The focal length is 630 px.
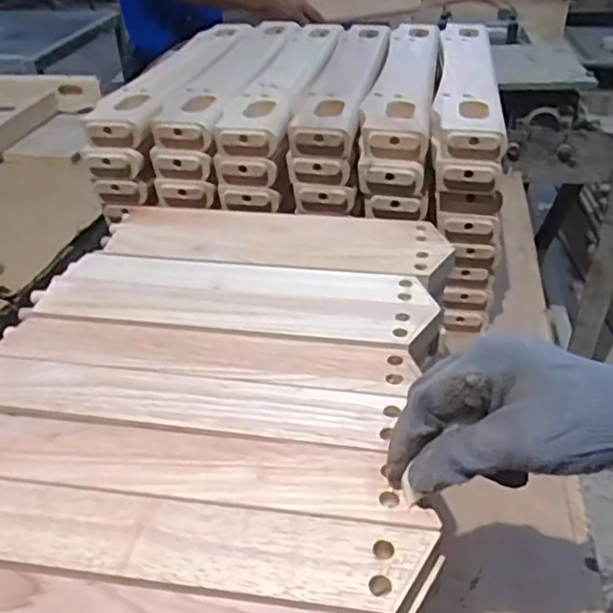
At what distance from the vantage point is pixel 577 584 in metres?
0.48

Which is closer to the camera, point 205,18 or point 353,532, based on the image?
point 353,532

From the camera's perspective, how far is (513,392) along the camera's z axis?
282 millimetres

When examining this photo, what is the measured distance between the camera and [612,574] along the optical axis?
1337 millimetres

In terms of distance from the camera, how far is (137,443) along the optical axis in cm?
34.8

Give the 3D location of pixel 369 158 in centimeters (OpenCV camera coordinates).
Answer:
(6.2, -14.6, 62.2)

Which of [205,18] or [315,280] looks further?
[205,18]

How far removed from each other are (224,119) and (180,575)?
0.47 metres

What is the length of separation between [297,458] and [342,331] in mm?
113

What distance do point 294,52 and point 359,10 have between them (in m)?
0.74

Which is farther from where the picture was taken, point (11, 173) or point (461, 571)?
point (11, 173)

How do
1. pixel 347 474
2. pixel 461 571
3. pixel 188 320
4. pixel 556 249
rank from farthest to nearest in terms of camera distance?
pixel 556 249 → pixel 461 571 → pixel 188 320 → pixel 347 474

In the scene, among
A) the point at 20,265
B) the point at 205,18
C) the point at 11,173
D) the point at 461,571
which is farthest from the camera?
the point at 205,18

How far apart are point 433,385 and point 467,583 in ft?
0.86

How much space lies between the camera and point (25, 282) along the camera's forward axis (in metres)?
0.87

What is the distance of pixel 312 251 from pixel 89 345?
0.626 ft

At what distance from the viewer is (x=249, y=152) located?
63.2 centimetres

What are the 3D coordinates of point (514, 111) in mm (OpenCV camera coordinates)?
(382, -357, 1150)

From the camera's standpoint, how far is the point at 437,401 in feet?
0.96

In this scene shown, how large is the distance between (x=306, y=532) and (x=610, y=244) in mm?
1153

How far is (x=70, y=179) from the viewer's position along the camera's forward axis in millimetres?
1077

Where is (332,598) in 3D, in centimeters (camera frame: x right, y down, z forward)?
(1.1, 12.7, 27.3)

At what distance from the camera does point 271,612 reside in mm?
268
